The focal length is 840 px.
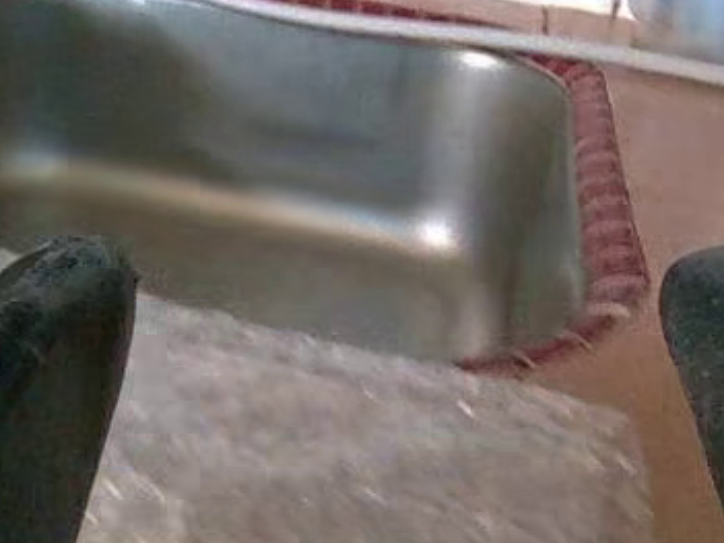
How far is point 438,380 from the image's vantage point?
17.9cm

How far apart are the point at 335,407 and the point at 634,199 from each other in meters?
0.193

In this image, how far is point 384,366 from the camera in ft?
0.591

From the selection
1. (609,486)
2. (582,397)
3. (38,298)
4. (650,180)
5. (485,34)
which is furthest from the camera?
(485,34)

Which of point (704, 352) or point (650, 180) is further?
point (650, 180)

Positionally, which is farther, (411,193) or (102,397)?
(411,193)

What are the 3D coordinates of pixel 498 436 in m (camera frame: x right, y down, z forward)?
(0.026, 0.032, 0.165)

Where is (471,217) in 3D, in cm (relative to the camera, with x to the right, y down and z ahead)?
(6.6, -3.4, 50.9)

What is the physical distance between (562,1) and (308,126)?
0.191 metres

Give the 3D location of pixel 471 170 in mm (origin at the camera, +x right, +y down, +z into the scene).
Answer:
(66, -62, 501)

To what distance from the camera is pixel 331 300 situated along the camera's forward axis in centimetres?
50.4

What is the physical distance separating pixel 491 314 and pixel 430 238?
90 millimetres

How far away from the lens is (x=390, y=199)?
1.767ft

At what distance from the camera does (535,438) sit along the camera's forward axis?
0.544ft

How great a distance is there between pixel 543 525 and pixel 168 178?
1.496 feet

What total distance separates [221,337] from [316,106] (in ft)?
1.181

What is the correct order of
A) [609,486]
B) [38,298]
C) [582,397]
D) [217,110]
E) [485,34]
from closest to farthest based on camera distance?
[38,298] < [609,486] < [582,397] < [485,34] < [217,110]

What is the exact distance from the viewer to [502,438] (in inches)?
6.47

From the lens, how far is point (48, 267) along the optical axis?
0.280 feet

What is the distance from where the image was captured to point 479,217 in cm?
50.4

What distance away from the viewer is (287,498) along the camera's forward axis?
0.142 meters

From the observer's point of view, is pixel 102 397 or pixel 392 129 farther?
pixel 392 129

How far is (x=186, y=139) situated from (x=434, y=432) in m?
0.422
